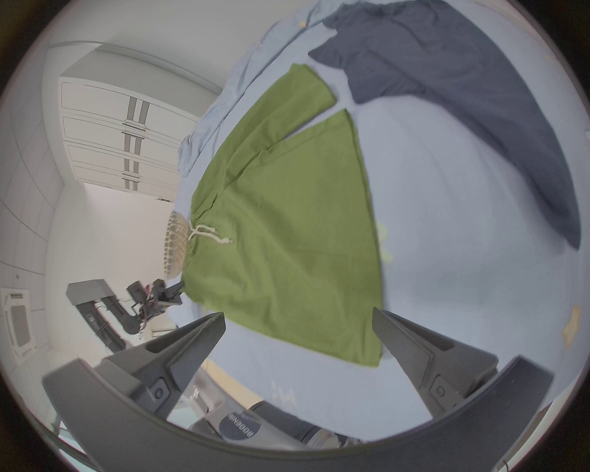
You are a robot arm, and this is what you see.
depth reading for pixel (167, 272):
0.458 meters
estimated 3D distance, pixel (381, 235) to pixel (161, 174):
2.264 meters
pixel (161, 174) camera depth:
1.479 meters
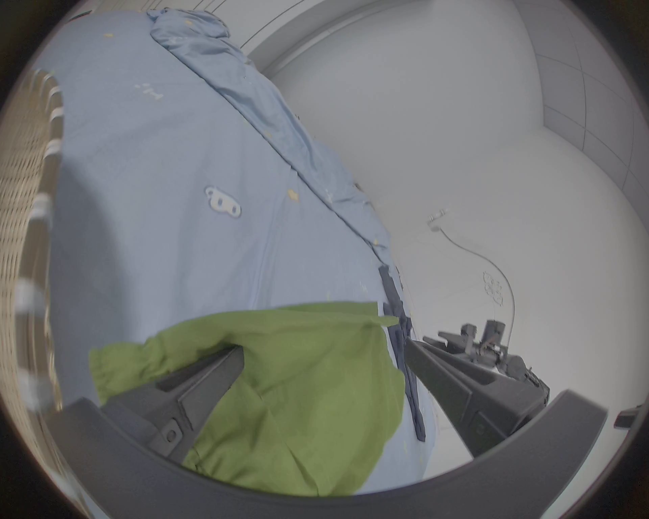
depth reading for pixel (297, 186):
0.397 meters
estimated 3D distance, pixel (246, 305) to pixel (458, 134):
2.029 meters
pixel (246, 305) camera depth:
0.163 meters
